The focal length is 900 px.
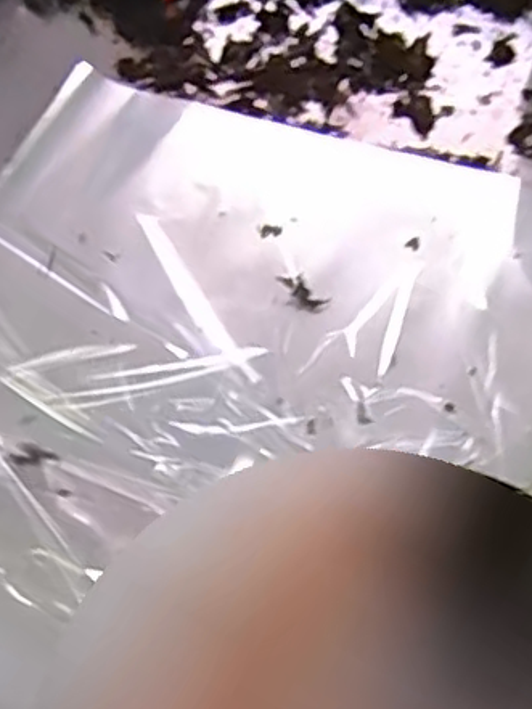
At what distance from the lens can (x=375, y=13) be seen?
0.725 meters

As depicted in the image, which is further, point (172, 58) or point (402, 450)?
point (172, 58)

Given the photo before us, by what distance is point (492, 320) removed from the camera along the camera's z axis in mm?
528

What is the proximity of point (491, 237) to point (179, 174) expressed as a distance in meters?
0.209

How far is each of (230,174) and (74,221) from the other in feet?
0.362

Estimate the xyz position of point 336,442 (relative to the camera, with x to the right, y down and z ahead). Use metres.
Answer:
(0.031, 0.040, 0.397)

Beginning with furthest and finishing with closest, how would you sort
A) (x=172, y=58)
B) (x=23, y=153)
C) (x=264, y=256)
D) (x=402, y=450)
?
1. (x=172, y=58)
2. (x=23, y=153)
3. (x=264, y=256)
4. (x=402, y=450)

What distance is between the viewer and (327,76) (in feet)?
2.257

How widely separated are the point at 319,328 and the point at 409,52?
0.275 m

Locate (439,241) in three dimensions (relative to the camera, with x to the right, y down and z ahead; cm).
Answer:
(10.8, -7.0, 56.9)

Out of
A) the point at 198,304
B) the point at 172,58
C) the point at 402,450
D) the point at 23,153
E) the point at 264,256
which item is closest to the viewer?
the point at 402,450

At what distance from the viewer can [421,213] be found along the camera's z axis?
0.589 m

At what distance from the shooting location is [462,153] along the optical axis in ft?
2.083

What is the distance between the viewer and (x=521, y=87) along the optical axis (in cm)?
67.3

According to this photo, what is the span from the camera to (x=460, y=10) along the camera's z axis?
28.71 inches

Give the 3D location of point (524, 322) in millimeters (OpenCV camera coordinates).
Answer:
(151, -18, 527)

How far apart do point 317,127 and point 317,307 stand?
0.178 metres

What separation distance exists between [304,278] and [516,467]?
21.6 centimetres

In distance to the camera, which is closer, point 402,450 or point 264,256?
point 402,450

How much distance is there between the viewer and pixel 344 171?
62.4 centimetres

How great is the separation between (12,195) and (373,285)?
242 millimetres

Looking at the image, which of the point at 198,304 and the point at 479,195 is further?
the point at 479,195

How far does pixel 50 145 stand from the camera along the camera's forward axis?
2.020 ft
